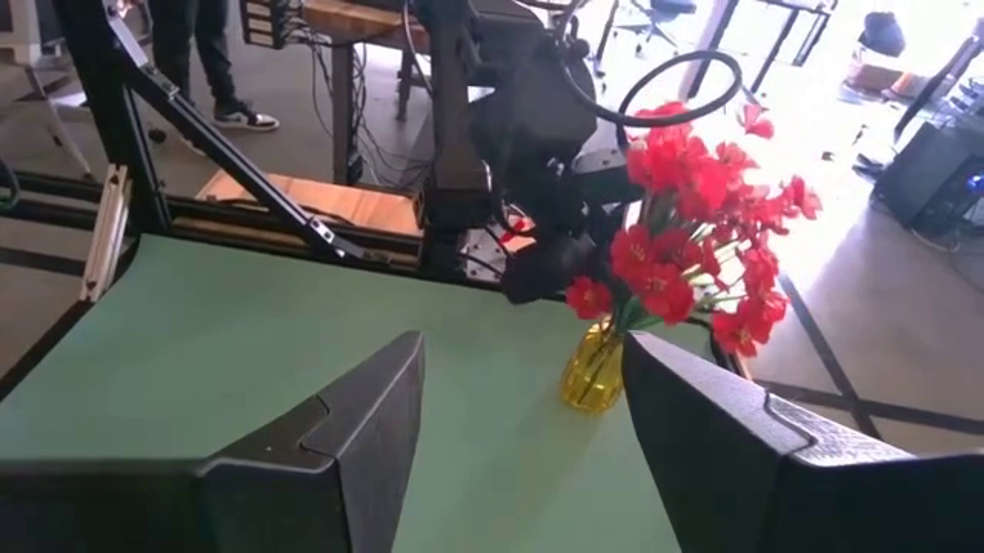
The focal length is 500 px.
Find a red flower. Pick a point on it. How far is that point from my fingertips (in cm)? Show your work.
Where the fingertips would meet: at (537, 357), depth ≈ 10.9 cm
Red flower: at (589, 297), depth ≈ 41.8 cm
Ahead = object depth - fingertip depth = 41.8 - 10.9 = 30.9 cm
Right of the fingertips ≈ 7.3 cm
Down from the fingertips ≈ 0.2 cm
Total distance = √(ahead² + right² + down²) = √(30.9² + 7.3² + 0.2²) = 31.8 cm
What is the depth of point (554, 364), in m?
0.580
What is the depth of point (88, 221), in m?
0.621
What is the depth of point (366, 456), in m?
0.067
